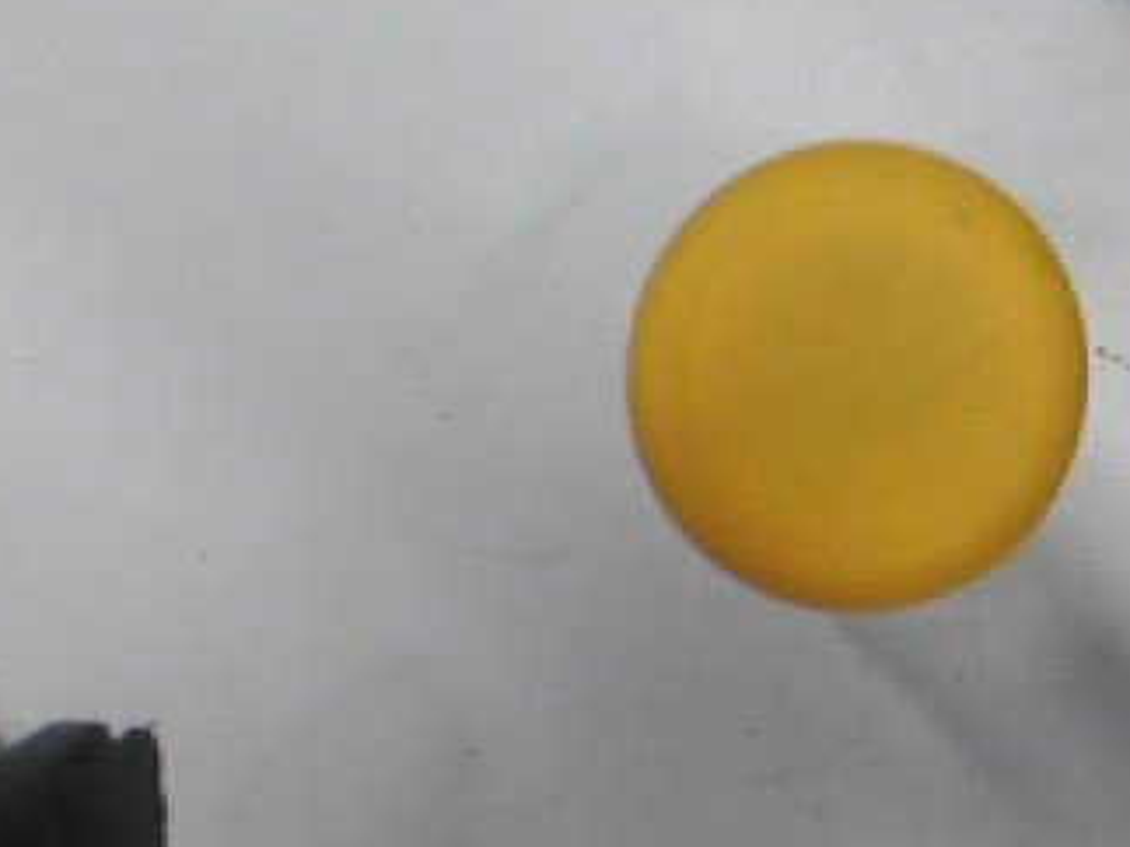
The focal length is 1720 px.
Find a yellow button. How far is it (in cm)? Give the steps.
Pixel: (858, 341)
Endpoints: (858, 145), (858, 607)
Apparent size = 607 − 145 = 462 px
Actual size ≈ 3.8 cm
Distance = focal length × actual size / apparent size = 1720 × 3.8 / 462 = 14.1 cm
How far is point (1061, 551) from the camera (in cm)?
21.5
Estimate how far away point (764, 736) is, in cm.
21.7
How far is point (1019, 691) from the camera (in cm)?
21.6
